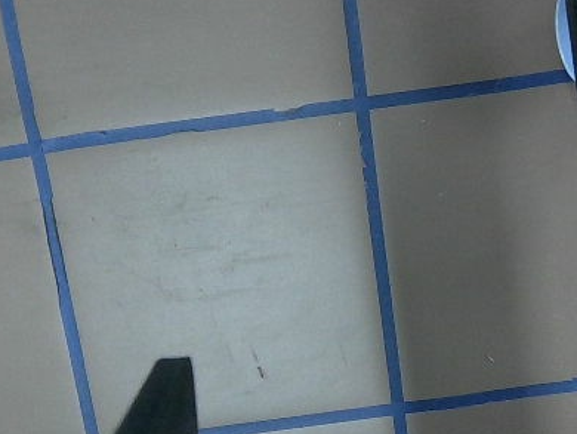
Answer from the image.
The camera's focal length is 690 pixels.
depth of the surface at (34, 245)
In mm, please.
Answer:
535
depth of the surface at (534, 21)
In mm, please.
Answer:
477
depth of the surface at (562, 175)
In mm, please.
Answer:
497
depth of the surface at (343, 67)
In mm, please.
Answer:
493
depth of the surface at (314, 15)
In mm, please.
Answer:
488
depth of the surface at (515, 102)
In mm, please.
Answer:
489
